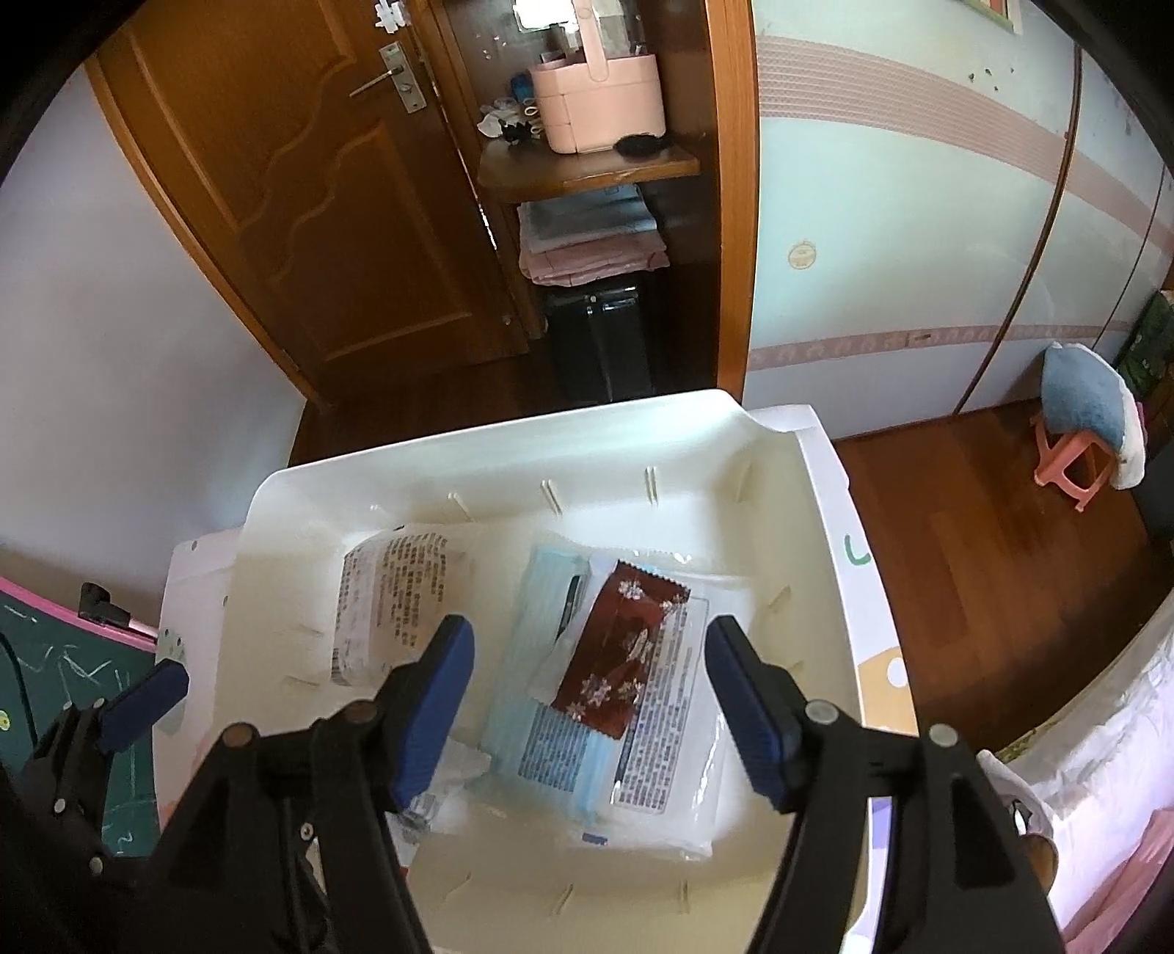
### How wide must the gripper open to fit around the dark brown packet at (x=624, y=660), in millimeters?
34mm

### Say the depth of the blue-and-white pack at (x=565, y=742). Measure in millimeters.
191mm

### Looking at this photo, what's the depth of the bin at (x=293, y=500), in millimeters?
245mm

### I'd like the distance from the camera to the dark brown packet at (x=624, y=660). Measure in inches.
7.7in

